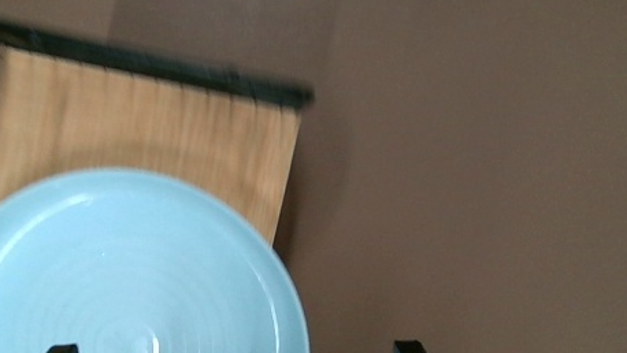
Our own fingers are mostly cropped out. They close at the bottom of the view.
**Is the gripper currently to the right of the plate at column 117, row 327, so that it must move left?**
yes

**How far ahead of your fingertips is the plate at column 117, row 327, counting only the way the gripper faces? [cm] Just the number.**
9.8

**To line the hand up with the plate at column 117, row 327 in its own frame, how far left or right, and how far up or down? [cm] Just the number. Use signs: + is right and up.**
(-6.6, -3.7)

